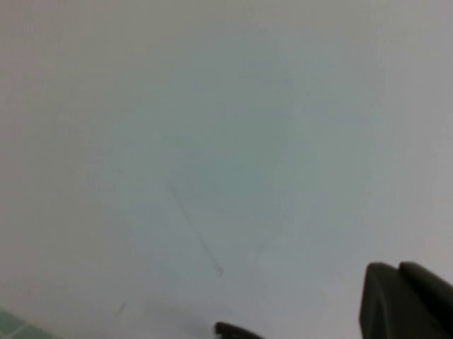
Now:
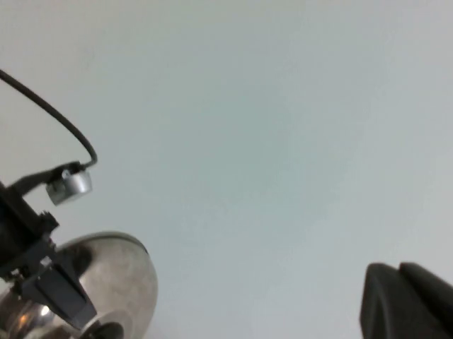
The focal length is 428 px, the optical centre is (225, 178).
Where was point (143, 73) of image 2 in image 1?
out of view
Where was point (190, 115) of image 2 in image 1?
out of view
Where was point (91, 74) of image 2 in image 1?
out of view
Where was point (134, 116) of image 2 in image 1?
out of view
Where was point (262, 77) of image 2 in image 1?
out of view
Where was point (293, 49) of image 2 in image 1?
out of view
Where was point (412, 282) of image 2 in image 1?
on the gripper
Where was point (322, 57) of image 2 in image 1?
out of view
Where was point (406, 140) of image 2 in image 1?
out of view
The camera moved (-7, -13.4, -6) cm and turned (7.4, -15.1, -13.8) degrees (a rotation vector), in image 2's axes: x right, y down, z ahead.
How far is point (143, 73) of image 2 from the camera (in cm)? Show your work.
Match in image 1: out of view, so can't triangulate
Depth by eye ≈ 66.1 cm
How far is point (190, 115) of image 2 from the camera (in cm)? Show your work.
Match in image 1: out of view, so can't triangulate
Depth by eye ≈ 64.1 cm
